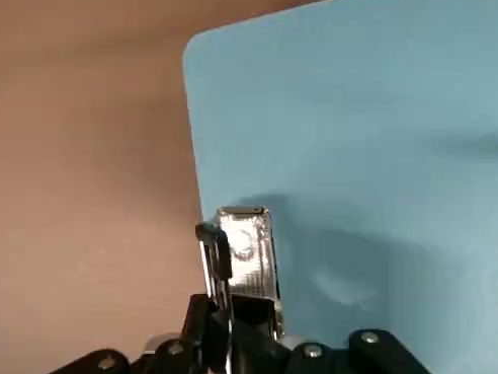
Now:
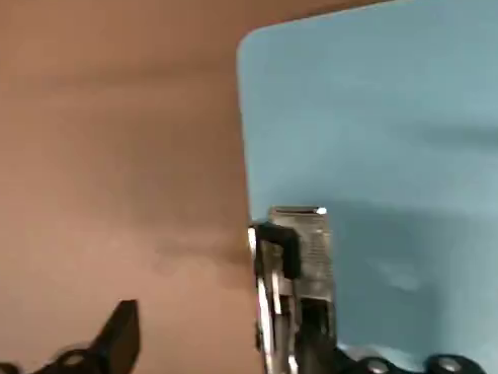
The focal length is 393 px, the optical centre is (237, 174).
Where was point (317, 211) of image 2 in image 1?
moved
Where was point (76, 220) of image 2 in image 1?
[76, 222]
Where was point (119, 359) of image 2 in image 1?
on the gripper
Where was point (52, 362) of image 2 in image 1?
on the gripper
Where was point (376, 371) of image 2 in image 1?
on the gripper
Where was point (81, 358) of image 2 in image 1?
on the gripper
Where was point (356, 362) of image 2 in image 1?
on the gripper
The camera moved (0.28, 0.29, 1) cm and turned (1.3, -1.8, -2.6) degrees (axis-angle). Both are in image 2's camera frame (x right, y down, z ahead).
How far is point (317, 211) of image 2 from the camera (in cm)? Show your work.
In image 1: it moved, so can't triangulate
Estimated depth ~ 13.5 cm
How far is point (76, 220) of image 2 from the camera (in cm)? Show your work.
In image 1: (76, 222)
Lens distortion: small
With the camera's turn undone = (76, 222) rotated by (-1.3, 1.8, 2.6) degrees = (88, 223)
Disparity in x = 88 - 76 = 12 px
Pixels from centre = 88 - 237 = -149 px
Depth = (focal length * move right - pixels from centre * move ahead) / disparity = (393 * 0.28 - (-149) * 1) / 12 = (110.04 - (-149)) / 12 = 259.04 / 12 = 21.6 cm
